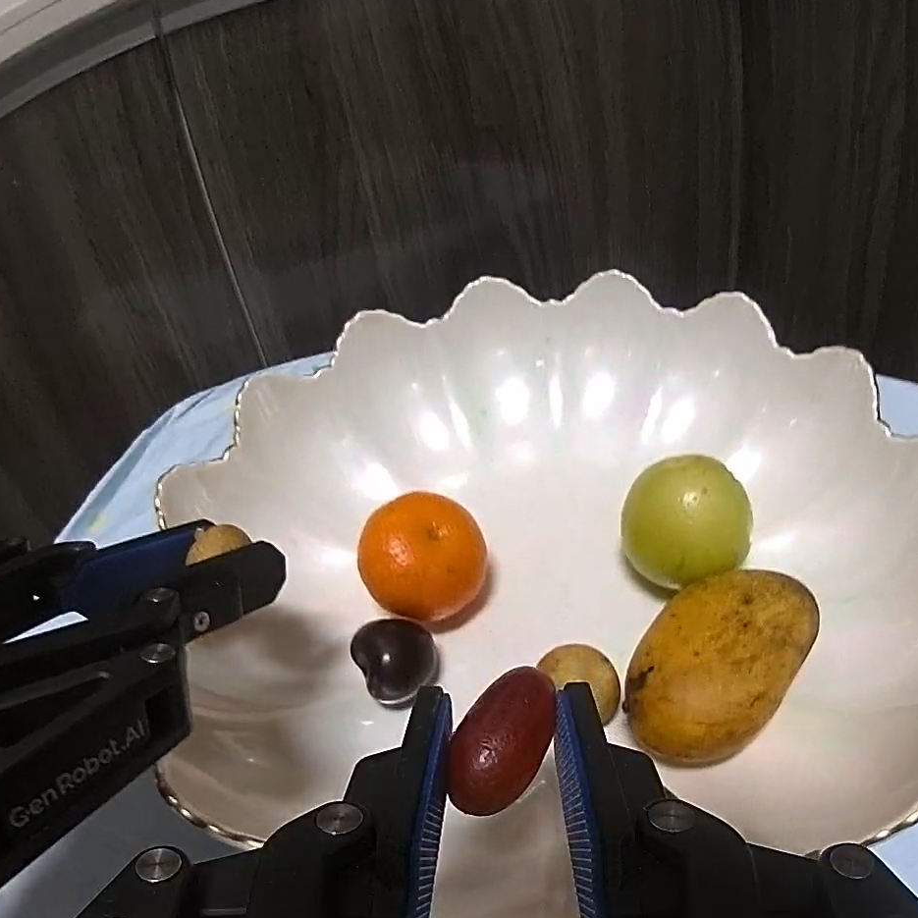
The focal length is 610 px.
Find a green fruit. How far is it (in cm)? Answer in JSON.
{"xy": [686, 518], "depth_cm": 19.2}
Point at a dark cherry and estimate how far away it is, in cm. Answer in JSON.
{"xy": [395, 659], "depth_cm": 19.1}
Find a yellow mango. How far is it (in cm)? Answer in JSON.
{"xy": [724, 666], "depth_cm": 15.8}
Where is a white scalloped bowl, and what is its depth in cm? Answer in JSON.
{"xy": [571, 379], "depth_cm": 27.9}
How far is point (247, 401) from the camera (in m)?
0.235
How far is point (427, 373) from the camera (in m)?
0.277
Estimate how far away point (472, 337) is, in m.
0.278
